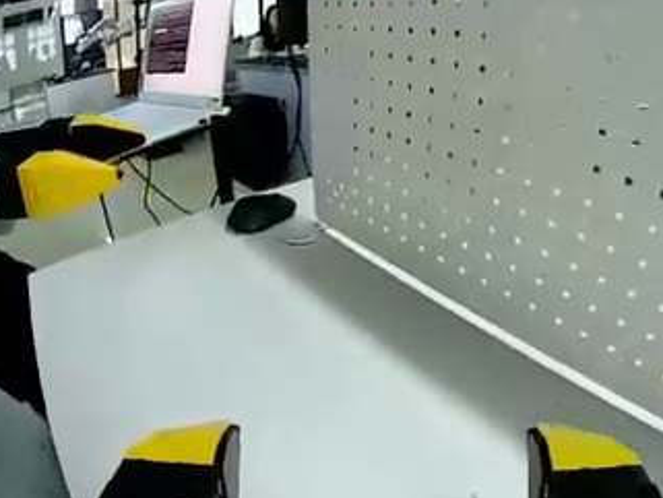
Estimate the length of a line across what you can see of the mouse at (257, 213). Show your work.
Real size: about 9.1 cm
Edges: (228, 218), (293, 207)
Size in pixels = sqrt((293 - 228)^2 + (218 - 207)^2) = 66 px
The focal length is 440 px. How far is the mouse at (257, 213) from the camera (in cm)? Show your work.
Distance = focal length * real size / size in pixels = 440 * 9.1 / 66 = 60.7 cm
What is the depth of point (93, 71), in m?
3.525
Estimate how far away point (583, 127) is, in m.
0.264
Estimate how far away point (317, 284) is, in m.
0.458
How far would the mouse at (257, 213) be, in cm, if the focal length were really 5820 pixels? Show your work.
Distance = focal length * real size / size in pixels = 5820 * 9.1 / 66 = 802.5 cm
